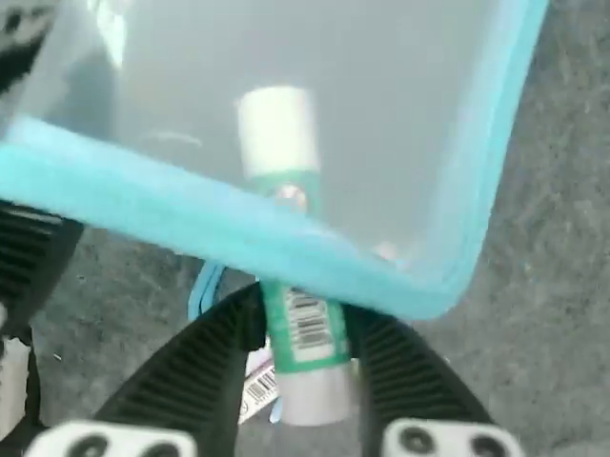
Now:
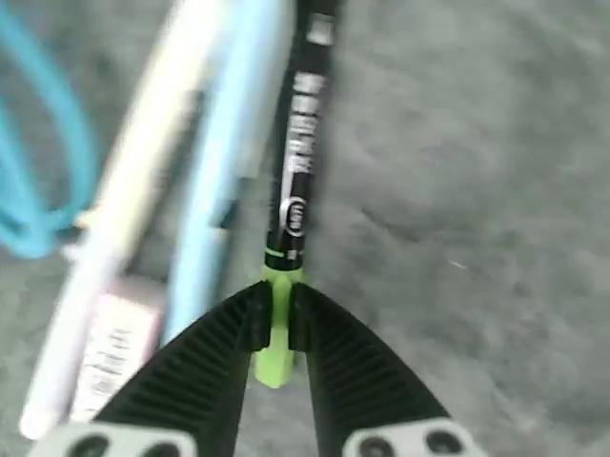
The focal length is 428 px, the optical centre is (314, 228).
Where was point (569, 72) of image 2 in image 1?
[514, 276]
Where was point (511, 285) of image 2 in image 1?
[470, 374]
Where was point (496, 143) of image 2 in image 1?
[473, 302]
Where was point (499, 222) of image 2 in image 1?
[469, 341]
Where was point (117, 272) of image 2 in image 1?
hidden
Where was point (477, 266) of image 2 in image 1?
[453, 361]
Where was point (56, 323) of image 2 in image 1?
hidden
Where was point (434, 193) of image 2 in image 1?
[437, 321]
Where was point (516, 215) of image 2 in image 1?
[478, 339]
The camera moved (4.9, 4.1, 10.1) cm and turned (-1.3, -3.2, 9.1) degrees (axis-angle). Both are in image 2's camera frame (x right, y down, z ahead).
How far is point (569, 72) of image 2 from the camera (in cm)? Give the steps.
Match in image 1: (514, 276)
Lens distortion: small
Corrected for the turn = (514, 276) rotated by (1.3, 3.2, -9.1) degrees = (548, 232)
Shift in y = 232 - 72 = 160 px
Pixels from centre = 232 - 228 = 4 px
Depth = (focal length * move down - pixels from centre * move ahead) / shift = (428 * 4.1 - 4 * 10.1) / 160 = (1754.8 - 40.4) / 160 = 1714.4 / 160 = 10.7 cm
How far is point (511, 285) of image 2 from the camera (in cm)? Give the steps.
Match in image 1: (470, 374)
Lens distortion: small
Corrected for the turn = (470, 374) rotated by (1.3, 3.2, -9.1) degrees = (517, 338)
Shift in y = 338 - 285 = 53 px
Pixels from centre = 338 - 228 = 110 px
Depth = (focal length * move down - pixels from centre * move ahead) / shift = (428 * 4.1 - 110 * 10.1) / 53 = (1754.8 - 1111) / 53 = 643.8 / 53 = 12.1 cm
